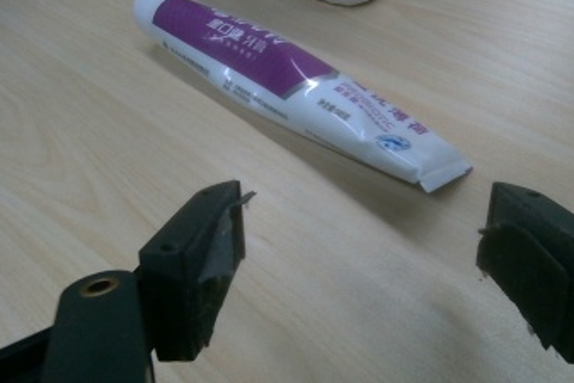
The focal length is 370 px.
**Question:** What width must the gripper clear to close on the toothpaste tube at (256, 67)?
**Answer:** 33 millimeters

